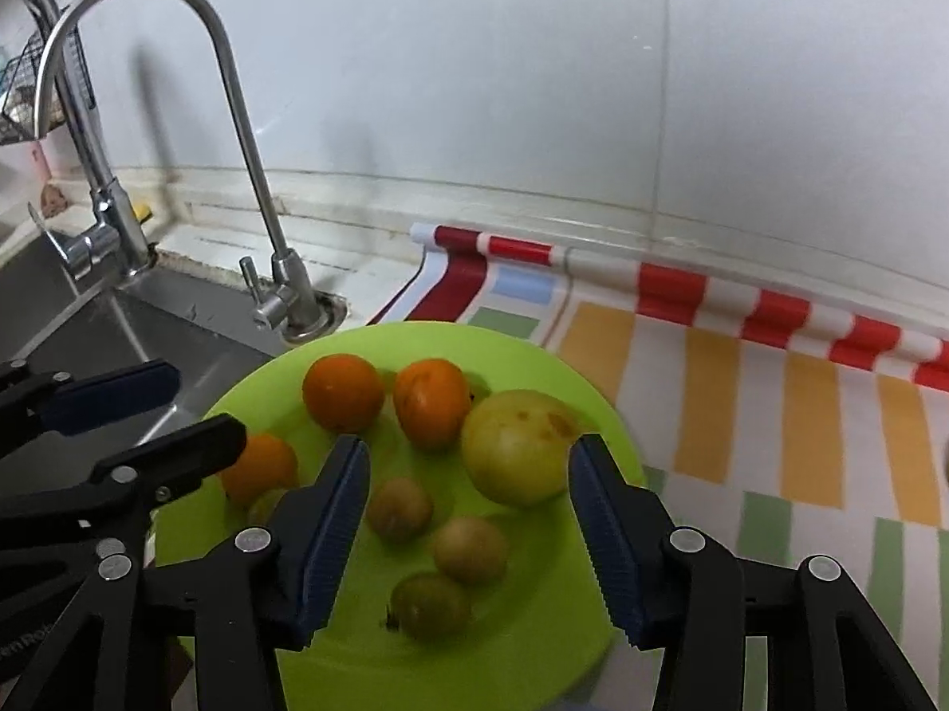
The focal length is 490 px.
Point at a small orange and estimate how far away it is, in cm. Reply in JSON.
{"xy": [432, 392], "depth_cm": 20.9}
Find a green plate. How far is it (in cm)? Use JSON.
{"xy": [366, 687], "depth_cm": 13.5}
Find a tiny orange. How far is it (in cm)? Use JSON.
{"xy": [264, 464], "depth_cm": 19.6}
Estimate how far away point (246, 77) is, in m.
0.348
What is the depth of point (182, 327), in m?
0.365
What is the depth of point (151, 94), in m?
0.414
